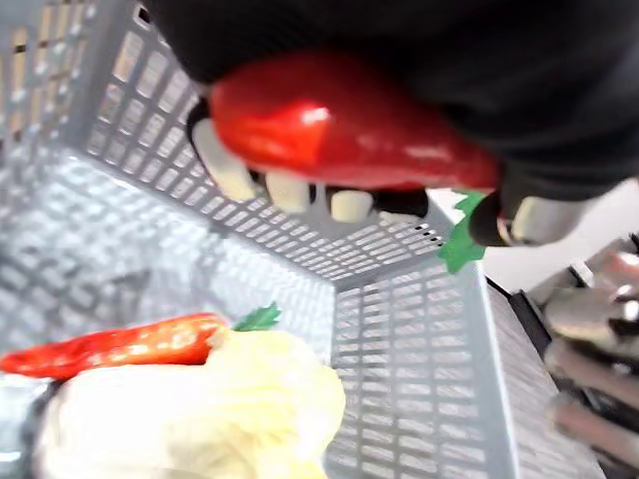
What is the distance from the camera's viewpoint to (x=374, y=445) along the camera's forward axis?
0.872ft

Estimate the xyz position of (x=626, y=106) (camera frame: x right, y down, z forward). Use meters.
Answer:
(0.048, -0.021, 0.047)

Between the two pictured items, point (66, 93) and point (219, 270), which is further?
point (219, 270)

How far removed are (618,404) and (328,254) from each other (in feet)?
0.802

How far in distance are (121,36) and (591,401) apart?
298 millimetres

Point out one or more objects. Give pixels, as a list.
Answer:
- slim red chili (116, 342)
- pale yellow cabbage (199, 414)

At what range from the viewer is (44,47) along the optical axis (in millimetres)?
152

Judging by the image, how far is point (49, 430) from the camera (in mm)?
147

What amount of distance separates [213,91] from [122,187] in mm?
242

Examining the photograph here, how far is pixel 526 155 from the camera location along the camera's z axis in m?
0.060

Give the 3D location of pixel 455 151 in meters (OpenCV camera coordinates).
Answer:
(0.032, -0.021, 0.074)

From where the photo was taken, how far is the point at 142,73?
19.9 centimetres

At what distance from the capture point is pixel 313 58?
0.066m

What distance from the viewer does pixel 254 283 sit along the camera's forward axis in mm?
313

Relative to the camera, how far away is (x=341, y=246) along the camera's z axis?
317 millimetres

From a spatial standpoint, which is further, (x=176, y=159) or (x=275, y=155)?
(x=176, y=159)

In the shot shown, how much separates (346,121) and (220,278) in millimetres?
252

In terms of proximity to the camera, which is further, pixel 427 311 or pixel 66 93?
pixel 427 311
